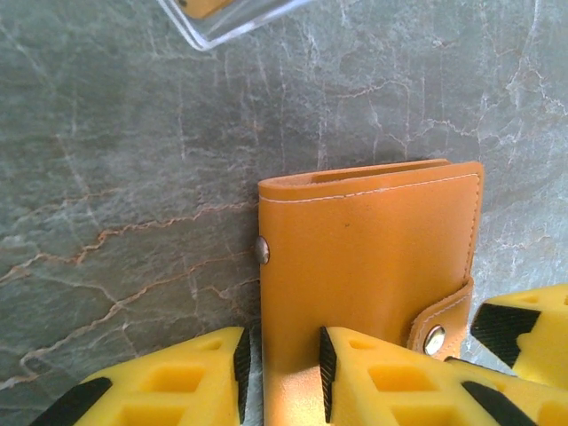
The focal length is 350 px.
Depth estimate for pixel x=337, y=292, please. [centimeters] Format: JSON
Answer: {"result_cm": 8.8}
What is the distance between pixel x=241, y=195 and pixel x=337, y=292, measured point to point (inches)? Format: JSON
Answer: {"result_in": 1.3}
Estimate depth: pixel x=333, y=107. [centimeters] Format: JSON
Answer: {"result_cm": 9.2}
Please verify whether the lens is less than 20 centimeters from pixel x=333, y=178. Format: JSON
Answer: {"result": true}
